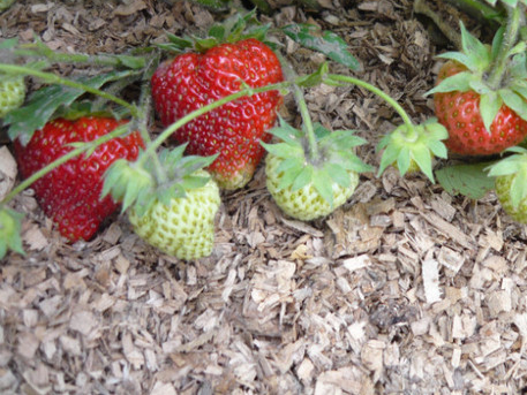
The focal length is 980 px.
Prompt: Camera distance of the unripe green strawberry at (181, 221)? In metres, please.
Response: I'd say 0.252 m.

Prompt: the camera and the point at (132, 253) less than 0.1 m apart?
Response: No

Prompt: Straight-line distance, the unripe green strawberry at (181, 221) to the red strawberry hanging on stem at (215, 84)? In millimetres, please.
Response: It comes to 39 mm.

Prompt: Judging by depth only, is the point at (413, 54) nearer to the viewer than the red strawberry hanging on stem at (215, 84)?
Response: No

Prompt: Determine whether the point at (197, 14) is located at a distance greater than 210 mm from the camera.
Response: Yes

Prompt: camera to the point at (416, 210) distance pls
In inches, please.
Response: Around 11.3 in.

